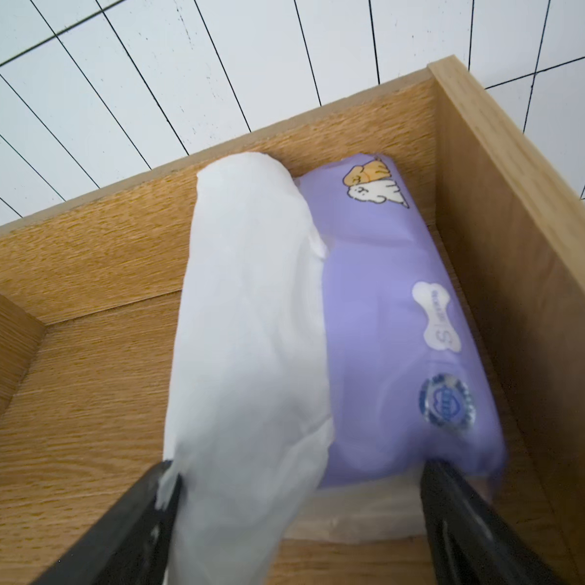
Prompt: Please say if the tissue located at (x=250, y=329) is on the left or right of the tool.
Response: Left

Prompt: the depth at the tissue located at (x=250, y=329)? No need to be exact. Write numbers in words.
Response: Four inches

